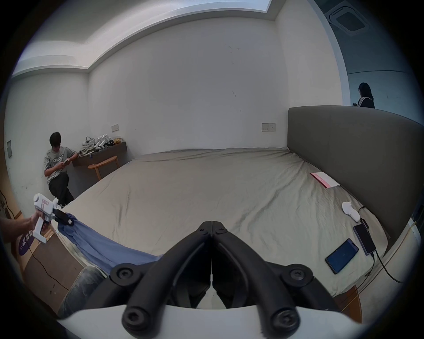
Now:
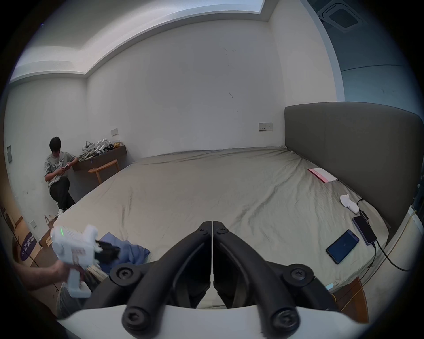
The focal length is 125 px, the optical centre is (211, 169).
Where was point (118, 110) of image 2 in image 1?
[120, 106]
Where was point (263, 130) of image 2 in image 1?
[265, 131]
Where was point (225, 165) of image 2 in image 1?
[226, 166]
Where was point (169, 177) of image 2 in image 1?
[168, 176]
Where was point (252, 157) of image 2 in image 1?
[253, 158]
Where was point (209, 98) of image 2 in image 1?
[212, 96]
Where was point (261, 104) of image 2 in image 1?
[264, 104]
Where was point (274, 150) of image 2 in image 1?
[276, 151]
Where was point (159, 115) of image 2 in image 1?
[161, 112]
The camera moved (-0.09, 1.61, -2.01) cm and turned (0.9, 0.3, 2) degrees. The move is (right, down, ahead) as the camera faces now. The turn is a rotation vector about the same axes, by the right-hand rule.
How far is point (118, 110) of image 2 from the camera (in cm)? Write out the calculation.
Match in image 1: (120, 106)
Lens distortion: too large to triangulate
Estimated depth: about 137.9 cm
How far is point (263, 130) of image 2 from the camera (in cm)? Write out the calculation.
Match in image 1: (265, 131)
Lens distortion: too large to triangulate
Estimated depth: about 136.7 cm
